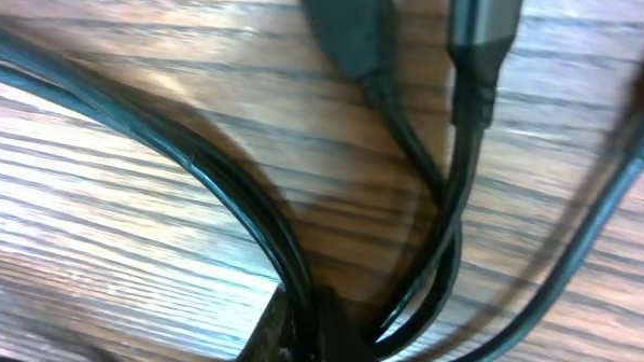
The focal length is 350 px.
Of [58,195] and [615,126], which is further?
[58,195]

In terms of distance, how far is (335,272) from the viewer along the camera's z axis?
94 millimetres

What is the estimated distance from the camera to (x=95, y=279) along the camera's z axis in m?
0.107

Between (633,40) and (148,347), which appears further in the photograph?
(148,347)

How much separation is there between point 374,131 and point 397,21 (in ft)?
0.080

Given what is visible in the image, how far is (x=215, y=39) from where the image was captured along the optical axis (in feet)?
0.265

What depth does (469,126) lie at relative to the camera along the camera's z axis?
0.076 m

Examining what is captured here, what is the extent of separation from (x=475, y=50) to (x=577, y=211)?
0.149ft

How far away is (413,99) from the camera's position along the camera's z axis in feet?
0.257

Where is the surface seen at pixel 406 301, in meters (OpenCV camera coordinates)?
(0.022, 0.031, 0.091)

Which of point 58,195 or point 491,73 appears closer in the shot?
point 491,73

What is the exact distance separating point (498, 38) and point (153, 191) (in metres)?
0.090

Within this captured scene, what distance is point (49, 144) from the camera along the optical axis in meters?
0.096

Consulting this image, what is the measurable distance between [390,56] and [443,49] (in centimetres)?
1.1

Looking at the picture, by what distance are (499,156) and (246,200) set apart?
61 mm

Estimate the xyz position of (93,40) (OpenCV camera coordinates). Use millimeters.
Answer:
(-57, -35, 85)

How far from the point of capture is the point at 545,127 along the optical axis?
3.00 inches

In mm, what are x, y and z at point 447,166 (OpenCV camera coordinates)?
(29, -3, 82)

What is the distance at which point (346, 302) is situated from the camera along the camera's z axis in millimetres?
96

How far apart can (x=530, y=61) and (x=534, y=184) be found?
2.7cm

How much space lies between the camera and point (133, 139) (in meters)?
0.091
